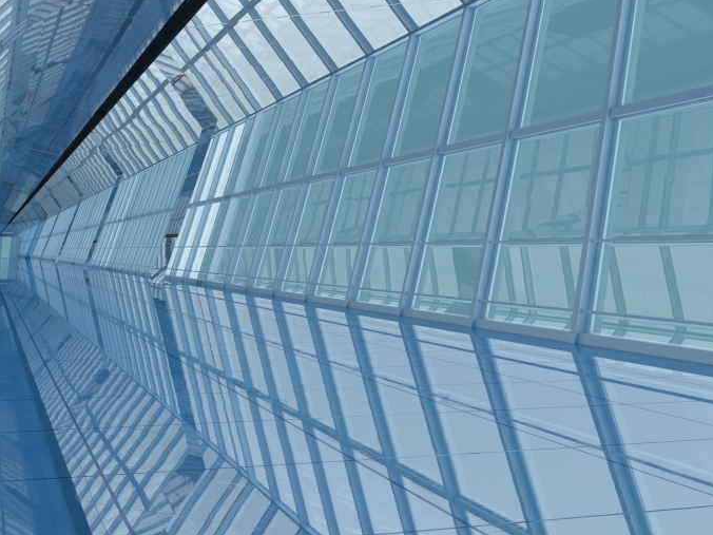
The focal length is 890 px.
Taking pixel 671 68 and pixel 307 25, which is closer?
pixel 307 25

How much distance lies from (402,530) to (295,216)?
15929mm

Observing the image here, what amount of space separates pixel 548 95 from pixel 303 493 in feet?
134

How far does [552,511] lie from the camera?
3.44 metres

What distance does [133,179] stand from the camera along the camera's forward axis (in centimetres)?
4280

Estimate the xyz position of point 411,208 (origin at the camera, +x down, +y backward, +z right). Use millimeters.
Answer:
(-2199, -35744, 2126)

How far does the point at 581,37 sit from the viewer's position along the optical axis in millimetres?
44350

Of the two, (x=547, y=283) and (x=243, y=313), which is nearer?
(x=243, y=313)

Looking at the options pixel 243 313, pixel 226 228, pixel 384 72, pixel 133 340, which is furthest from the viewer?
pixel 384 72

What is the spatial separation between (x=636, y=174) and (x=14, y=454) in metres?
43.5

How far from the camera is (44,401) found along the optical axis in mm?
5409

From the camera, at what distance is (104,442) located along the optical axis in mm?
4347

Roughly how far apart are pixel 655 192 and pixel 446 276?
574 inches

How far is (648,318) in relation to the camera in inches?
340

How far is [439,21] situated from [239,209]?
26047mm

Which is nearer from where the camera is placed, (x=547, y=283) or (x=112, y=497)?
(x=112, y=497)

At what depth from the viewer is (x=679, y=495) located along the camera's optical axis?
370 cm

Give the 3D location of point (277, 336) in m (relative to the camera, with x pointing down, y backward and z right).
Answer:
(0.64, -9.77, -0.80)

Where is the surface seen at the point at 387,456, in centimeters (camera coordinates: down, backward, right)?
(72, -422, 12)

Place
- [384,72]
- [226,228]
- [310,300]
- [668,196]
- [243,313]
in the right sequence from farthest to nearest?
[668,196] > [384,72] > [226,228] > [310,300] > [243,313]

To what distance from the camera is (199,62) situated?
47.2ft

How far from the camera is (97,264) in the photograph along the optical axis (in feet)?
139

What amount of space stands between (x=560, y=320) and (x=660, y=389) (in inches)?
1384
